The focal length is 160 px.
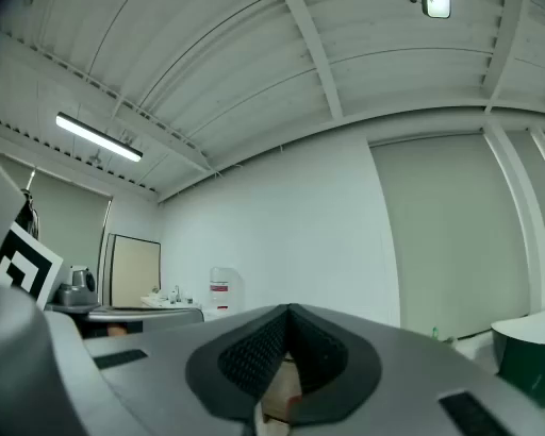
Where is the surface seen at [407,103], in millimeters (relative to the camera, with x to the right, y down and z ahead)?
(1244, -1109, 1032)

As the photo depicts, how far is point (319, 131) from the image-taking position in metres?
1.559

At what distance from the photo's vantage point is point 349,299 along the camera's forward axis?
108.3 centimetres

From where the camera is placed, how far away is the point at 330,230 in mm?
1321

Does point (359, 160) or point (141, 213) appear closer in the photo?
point (359, 160)

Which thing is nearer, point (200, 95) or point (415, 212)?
point (415, 212)

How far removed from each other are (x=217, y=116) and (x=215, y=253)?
163.0cm

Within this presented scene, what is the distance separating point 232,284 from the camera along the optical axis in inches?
64.02

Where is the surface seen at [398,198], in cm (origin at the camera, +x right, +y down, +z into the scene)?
(112.4, -18.5, 118.9)

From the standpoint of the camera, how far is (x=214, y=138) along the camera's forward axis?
193.0 cm

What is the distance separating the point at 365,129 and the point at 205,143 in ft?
6.377

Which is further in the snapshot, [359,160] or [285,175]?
[285,175]

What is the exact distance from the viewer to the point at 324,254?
4.237 ft

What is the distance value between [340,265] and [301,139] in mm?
1449

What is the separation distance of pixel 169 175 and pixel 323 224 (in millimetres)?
2803

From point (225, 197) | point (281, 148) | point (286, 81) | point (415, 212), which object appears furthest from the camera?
point (225, 197)

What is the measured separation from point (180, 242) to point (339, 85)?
9.923 ft

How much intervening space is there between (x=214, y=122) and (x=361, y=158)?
1651mm

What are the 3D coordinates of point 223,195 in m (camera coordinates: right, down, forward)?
(-0.698, -0.322, 2.221)

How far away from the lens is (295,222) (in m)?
1.519

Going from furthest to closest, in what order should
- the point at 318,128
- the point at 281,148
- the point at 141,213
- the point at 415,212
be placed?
the point at 141,213 > the point at 281,148 > the point at 318,128 > the point at 415,212

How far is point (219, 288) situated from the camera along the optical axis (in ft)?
4.965

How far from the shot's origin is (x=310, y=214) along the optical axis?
1464 millimetres
